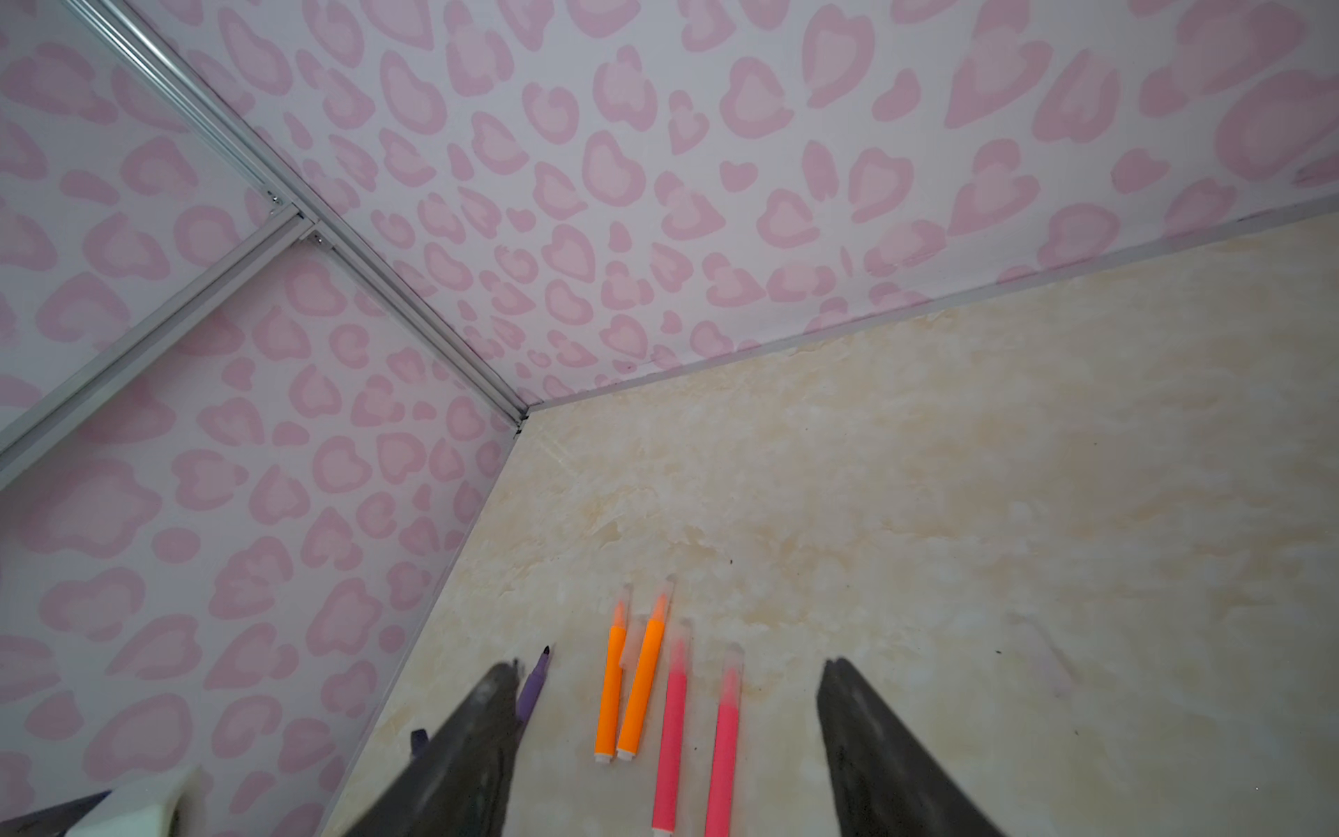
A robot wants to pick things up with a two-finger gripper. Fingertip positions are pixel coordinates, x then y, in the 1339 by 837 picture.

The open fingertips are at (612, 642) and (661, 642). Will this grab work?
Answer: No

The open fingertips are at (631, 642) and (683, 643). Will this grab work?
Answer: Yes

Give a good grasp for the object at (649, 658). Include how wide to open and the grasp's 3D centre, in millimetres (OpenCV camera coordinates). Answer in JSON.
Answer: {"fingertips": [[631, 655], [678, 654]], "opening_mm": 48, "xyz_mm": [-10, 190, 406]}

